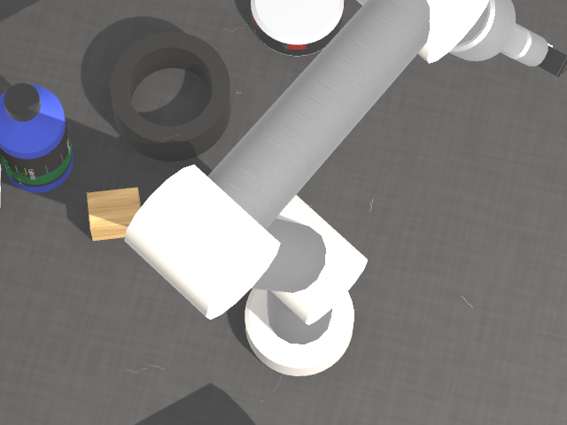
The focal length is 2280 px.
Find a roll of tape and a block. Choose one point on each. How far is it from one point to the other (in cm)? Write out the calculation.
Roll of tape: at (154, 60), depth ≈ 206.2 cm
Block: at (112, 212), depth ≈ 200.2 cm
Difference across the image ≈ 14.1 cm
Depth difference = 206.2 − 200.2 = 6.0 cm
Straight-line distance = √(difference across the image² + depth difference²) = √(14.1² + 6.0²) = 15.3 cm
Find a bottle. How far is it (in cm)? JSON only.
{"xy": [34, 138], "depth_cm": 194.4}
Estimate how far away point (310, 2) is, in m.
2.071
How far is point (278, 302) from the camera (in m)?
1.870
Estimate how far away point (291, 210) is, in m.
1.810
